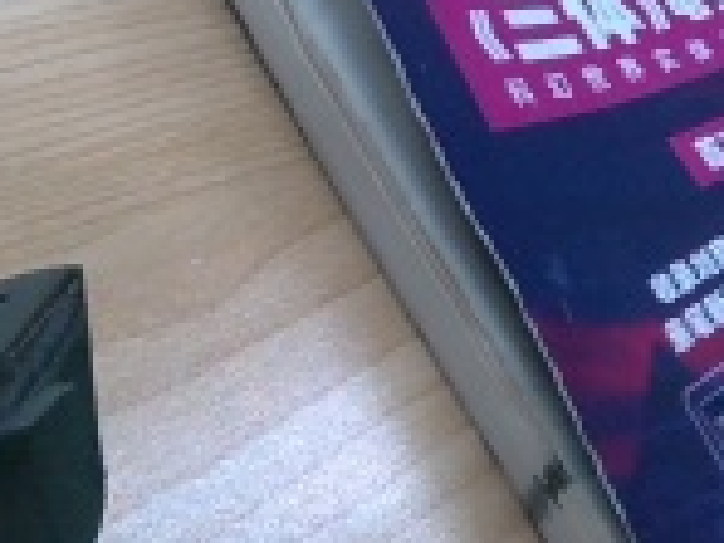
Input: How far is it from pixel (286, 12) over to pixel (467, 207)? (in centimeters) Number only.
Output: 4.4
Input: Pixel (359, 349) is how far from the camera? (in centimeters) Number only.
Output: 14.7
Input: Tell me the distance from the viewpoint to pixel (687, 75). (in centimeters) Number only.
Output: 18.2
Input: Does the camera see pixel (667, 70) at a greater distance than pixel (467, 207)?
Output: yep
